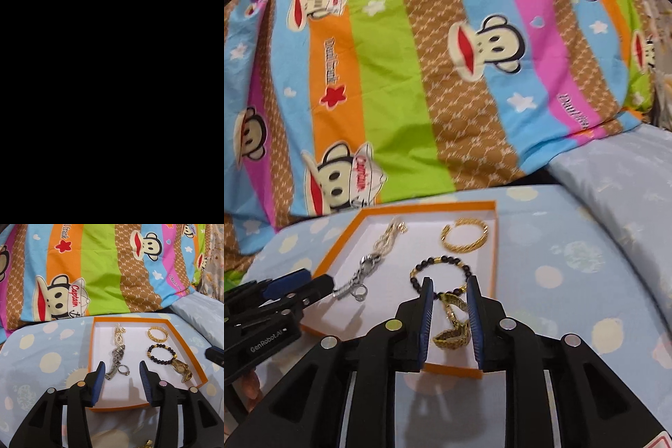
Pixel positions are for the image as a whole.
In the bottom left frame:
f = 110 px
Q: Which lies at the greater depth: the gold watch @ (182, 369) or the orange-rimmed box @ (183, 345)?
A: orange-rimmed box
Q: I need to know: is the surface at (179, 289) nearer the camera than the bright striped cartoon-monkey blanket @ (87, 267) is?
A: No
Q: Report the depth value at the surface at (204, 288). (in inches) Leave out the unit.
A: 27.2
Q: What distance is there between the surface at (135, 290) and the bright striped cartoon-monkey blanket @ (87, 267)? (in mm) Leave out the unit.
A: 206
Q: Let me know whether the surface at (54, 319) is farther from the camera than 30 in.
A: No
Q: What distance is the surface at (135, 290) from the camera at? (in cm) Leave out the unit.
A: 38.1
